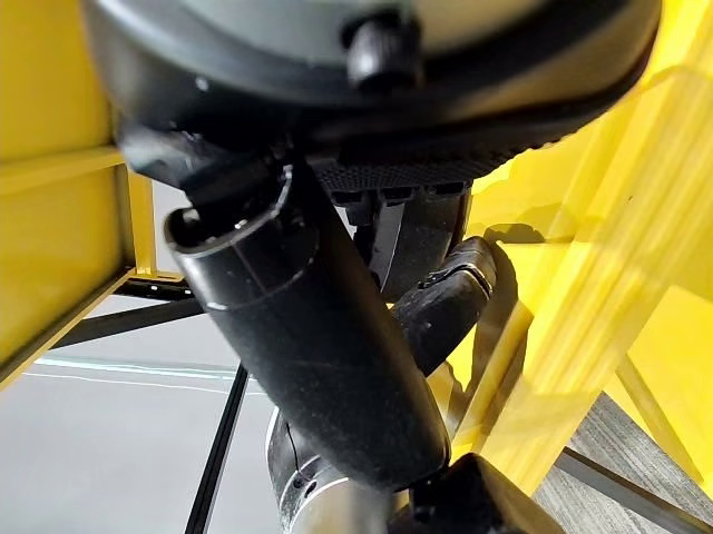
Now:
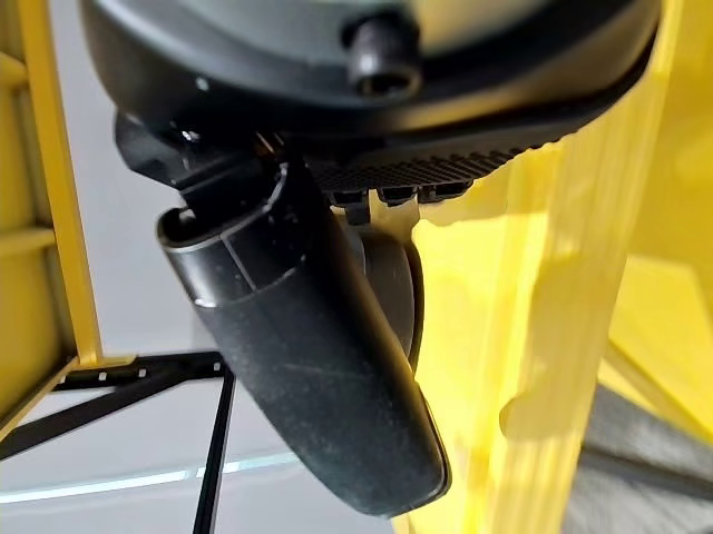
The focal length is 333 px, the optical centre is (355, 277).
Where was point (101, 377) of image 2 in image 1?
[154, 288]
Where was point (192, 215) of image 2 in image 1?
on the gripper
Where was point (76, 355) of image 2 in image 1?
[134, 266]
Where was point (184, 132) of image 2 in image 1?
on the gripper
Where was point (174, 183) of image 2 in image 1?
on the gripper
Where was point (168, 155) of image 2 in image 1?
on the gripper
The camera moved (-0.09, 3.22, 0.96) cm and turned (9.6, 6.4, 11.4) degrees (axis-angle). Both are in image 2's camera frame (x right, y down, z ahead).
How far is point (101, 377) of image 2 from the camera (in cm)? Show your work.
Same point in image 1: (154, 288)
Lens distortion: small
Corrected for the turn = (154, 288) rotated by (-9.6, -6.4, -11.4) degrees = (105, 396)
Shift in y = 396 - 377 = 19 px
Pixels from centre = 396 - 277 = 119 px
Depth = (focal length * move down - pixels from centre * move ahead) / shift = (333 * 3.22 - 119 * 0.96) / 19 = (1072.26 - 114.24) / 19 = 958.02 / 19 = 50.4 cm
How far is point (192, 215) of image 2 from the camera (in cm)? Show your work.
Same point in image 1: it moves with the camera, so can't triangulate
Depth: about 5.9 cm
